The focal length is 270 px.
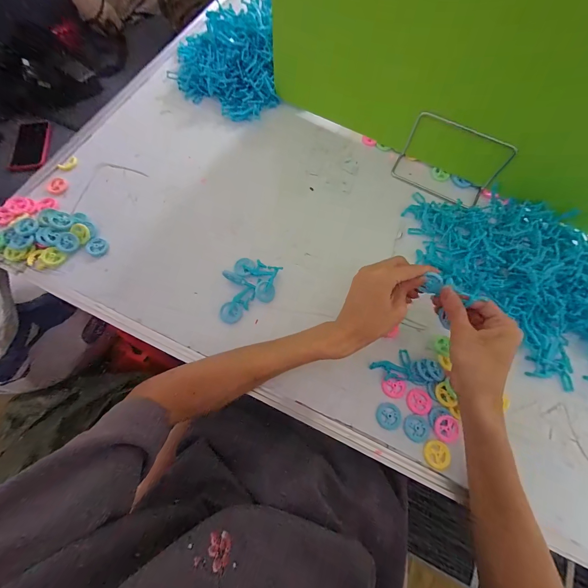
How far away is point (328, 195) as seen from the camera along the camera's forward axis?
0.455 metres

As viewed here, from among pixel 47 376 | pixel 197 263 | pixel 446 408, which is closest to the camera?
pixel 446 408

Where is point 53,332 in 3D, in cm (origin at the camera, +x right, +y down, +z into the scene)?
(-47.5, 7.5, 53.8)

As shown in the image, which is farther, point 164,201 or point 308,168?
point 308,168

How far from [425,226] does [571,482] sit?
365 mm

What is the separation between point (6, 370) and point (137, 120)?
0.509 meters

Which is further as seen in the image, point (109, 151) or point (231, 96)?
point (231, 96)

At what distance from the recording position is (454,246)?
40.6cm

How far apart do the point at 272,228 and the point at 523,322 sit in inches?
14.83

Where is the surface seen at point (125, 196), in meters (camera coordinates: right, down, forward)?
(-0.262, -0.153, 0.422)

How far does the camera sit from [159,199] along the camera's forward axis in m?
0.421

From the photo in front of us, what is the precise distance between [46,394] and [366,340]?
2.298 feet

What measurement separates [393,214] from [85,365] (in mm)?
744

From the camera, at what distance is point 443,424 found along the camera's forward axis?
0.332 meters

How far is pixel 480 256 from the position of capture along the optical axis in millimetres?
399

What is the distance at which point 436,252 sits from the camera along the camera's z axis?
41.2 cm

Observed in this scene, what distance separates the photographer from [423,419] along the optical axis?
33.8 cm

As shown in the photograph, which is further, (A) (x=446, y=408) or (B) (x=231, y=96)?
(B) (x=231, y=96)

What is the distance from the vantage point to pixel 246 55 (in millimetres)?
484

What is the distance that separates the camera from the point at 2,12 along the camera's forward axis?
64.7 cm

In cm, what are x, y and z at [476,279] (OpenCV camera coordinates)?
(26.2, -2.2, 39.0)

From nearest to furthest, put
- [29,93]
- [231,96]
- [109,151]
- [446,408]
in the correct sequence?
[446,408] < [109,151] < [231,96] < [29,93]

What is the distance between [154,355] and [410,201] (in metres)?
0.527
